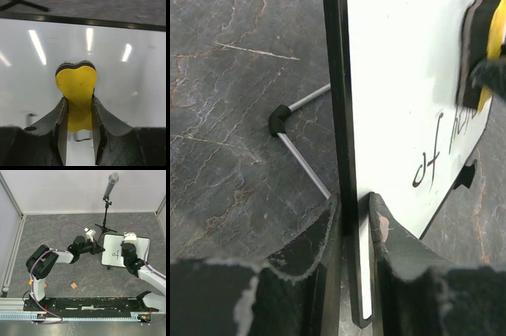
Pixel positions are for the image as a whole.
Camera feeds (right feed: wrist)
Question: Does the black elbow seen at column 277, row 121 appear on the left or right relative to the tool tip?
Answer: left

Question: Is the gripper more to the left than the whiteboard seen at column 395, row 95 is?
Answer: yes

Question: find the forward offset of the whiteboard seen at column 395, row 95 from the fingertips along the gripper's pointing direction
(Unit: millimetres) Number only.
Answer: 27

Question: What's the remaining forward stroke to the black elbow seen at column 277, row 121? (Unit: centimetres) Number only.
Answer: 9.5

